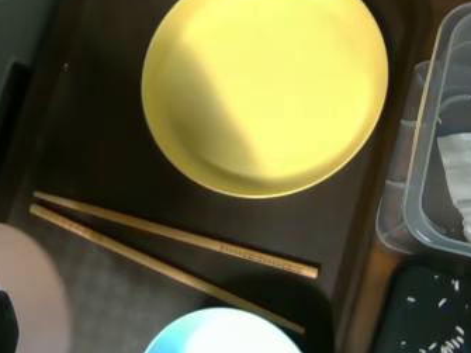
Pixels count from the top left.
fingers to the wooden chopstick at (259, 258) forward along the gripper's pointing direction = 21 centimetres
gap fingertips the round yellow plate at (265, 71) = 29 centimetres
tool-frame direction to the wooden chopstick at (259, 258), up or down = down
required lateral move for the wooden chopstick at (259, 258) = right
